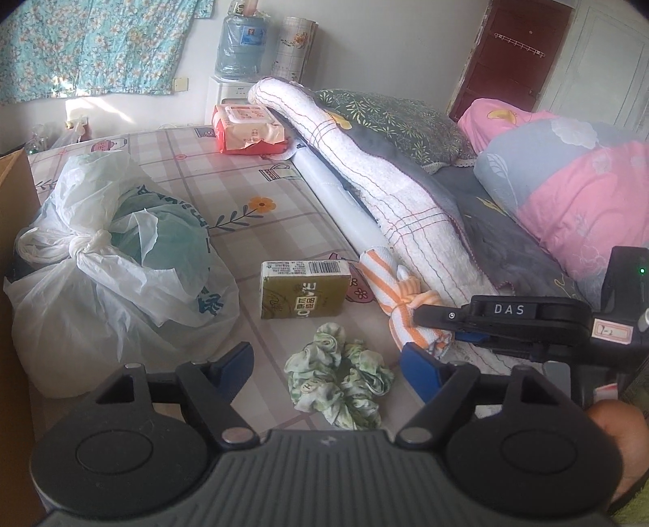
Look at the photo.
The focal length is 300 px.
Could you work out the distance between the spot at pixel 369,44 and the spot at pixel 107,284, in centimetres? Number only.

228.9

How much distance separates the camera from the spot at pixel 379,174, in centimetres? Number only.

38.9

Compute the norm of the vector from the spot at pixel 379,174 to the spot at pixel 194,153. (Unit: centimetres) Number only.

31.0

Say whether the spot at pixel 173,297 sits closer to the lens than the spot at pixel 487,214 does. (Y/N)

Y

